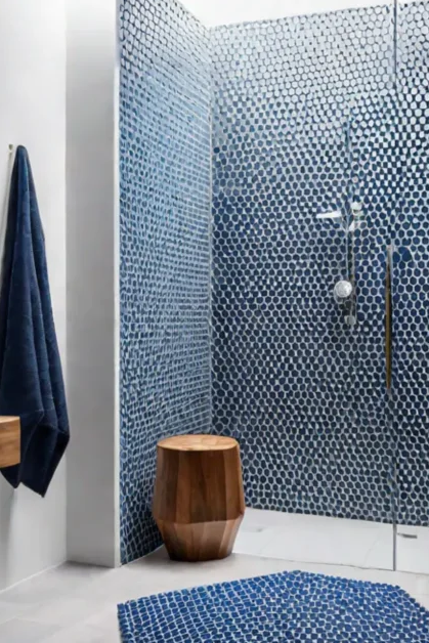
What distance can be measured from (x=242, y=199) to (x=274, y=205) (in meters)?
0.22

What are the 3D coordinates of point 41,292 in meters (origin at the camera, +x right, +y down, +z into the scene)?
(-0.78, -0.13, 3.91)

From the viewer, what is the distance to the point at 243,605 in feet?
12.1

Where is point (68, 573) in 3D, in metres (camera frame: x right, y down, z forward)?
(-0.69, 1.18, 4.13)

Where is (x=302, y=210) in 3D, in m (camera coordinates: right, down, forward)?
(0.50, -0.63, 4.91)

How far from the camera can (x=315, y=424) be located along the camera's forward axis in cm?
496

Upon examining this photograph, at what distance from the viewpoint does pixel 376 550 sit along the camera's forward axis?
446cm

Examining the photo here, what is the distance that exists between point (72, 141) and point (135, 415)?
1.40 meters

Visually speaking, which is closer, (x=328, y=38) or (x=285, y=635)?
(x=285, y=635)

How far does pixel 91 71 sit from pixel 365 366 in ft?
7.02

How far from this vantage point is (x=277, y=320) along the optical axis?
16.5 ft

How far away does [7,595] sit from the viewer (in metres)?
3.80

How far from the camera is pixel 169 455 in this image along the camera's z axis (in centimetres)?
424

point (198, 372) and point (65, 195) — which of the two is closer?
point (65, 195)

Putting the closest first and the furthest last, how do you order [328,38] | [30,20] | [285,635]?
[285,635]
[30,20]
[328,38]

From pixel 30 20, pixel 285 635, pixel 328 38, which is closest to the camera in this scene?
pixel 285 635

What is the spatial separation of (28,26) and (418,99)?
202 cm

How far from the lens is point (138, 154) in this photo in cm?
441

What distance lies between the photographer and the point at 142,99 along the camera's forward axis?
4.42 m

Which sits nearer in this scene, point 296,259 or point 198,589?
point 198,589

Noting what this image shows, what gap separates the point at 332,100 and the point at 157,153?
103cm

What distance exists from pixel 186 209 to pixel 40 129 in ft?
3.62

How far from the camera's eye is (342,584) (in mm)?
3974
